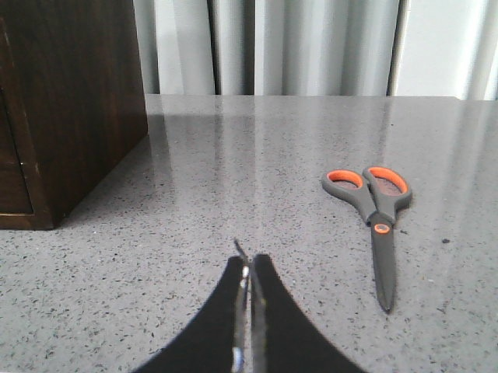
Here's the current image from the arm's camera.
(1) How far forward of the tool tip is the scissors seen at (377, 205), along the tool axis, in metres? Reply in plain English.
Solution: Close to 0.191 m.
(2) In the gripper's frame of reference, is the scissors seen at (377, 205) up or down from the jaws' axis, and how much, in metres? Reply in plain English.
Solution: Go 0.063 m down.
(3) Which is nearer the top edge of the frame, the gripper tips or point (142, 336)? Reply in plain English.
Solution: The gripper tips are closer to the top edge than point (142, 336).
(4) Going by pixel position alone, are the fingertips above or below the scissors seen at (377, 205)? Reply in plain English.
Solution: The fingertips appear below the scissors seen at (377, 205) in the photo.
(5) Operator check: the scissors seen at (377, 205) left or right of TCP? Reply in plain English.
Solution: The scissors seen at (377, 205)? right.
